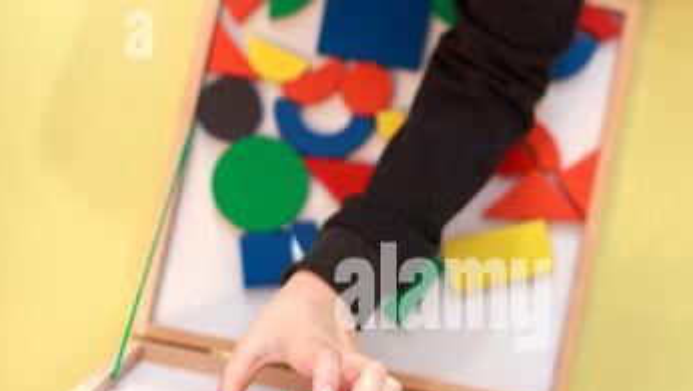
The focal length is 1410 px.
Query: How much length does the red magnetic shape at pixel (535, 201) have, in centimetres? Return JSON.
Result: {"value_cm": 4.9}
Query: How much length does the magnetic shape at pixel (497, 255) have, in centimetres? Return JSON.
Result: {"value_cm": 5.9}
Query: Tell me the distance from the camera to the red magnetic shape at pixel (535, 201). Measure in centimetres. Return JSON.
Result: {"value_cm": 78.7}
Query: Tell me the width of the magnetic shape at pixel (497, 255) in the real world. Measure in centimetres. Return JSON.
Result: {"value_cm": 3.0}
